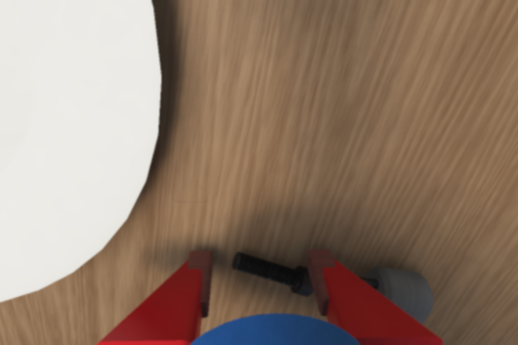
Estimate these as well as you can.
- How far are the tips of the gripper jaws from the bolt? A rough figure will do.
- Approximately 1 centimetre.
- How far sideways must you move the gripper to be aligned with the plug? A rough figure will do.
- 6 centimetres right.
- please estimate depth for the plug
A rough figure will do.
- Approximately 14 centimetres.
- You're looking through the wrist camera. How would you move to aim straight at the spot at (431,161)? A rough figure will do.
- 7 centimetres right; 4 centimetres up.
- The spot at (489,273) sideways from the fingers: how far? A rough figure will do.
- 11 centimetres right.
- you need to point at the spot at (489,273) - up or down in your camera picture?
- Down.
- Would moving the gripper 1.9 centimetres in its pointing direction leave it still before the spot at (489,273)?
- Nope.
